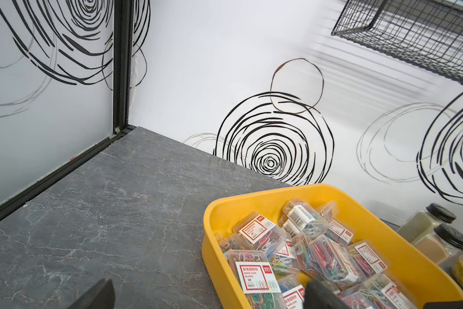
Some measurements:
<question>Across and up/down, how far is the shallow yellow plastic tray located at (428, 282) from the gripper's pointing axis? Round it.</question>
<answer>right: 36 centimetres, down: 21 centimetres</answer>
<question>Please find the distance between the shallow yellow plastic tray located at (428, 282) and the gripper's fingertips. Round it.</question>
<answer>45 centimetres</answer>
